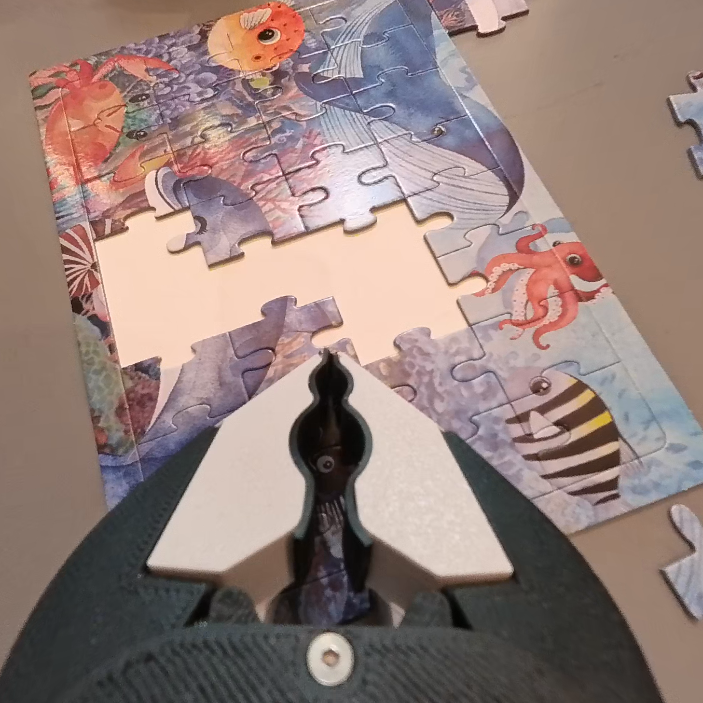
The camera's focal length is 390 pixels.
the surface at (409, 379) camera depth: 15.5cm
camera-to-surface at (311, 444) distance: 10.5cm
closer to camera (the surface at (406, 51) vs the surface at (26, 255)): The surface at (26, 255)
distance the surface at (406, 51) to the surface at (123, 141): 15.3cm
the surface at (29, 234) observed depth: 18.2cm
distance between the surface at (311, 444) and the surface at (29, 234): 17.9cm
